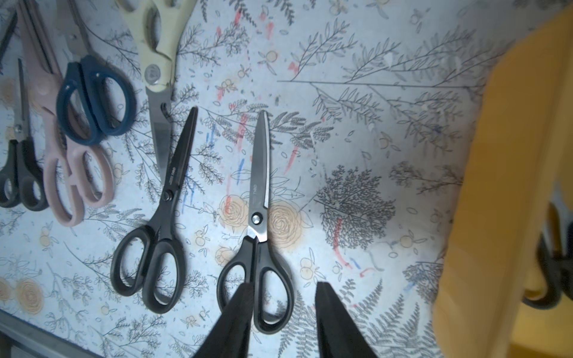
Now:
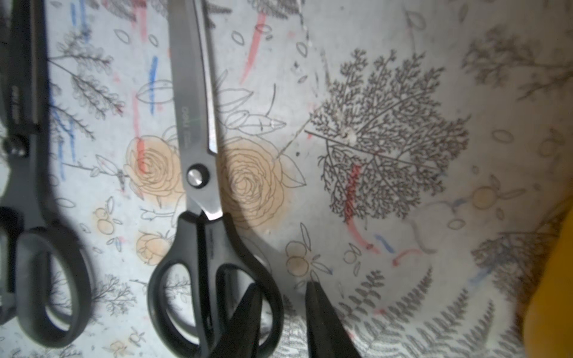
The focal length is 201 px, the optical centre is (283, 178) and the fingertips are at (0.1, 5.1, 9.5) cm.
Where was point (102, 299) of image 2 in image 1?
[188, 286]
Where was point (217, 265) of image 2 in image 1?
[261, 267]
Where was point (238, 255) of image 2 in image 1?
[273, 263]
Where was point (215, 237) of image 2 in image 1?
[262, 251]
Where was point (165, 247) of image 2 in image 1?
[231, 255]
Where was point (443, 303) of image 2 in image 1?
[390, 302]
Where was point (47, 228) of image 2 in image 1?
[171, 239]
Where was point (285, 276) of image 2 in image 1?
[299, 278]
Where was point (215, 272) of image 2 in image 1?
[259, 271]
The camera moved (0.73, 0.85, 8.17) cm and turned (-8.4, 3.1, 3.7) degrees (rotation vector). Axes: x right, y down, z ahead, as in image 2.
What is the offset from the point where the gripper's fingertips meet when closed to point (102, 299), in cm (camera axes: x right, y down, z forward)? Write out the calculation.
Match in image 1: (188, 286)
Lens distortion: small
Corrected for the turn = (188, 286) rotated by (8.4, -3.1, -3.7) degrees = (187, 259)
Shift in x = 187 - 102 = 85 px
Pixels from centre = 187 - 283 = -96 px
Depth = (focal length * move right - pixels from centre * move ahead) / shift = (201 * 0.73 - (-96) * 8.17) / 85 = (146.73 - (-784.32)) / 85 = 931.05 / 85 = 11.0 cm
Right of the camera: about -10.0 cm
Down from the camera: about 6.2 cm
From the fingertips = (right, down, depth) - fingertips = (-10.0, 6.2, 11.0) - (0.1, 5.1, 9.5) = (-10.1, 1.1, 1.5) cm
Is that point where the fingertips would close? no
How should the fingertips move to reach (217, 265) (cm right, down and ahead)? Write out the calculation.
Match in image 1: (261, 267)
Lens distortion: small
Corrected for the turn = (261, 267) rotated by (8.4, -3.1, -3.7) degrees = (256, 236)
Shift in x = 256 - 217 = 39 px
Pixels from centre = 256 - 283 = -27 px
Depth = (focal length * move right - pixels from centre * move ahead) / shift = (201 * 0.73 - (-27) * 8.17) / 39 = (146.73 - (-220.59)) / 39 = 367.32 / 39 = 9.4 cm
Right of the camera: about -3.1 cm
Down from the camera: about 3.8 cm
From the fingertips = (right, down, depth) - fingertips = (-3.1, 3.8, 9.4) - (0.1, 5.1, 9.5) = (-3.2, -1.3, -0.1) cm
Is that point where the fingertips would close? maybe
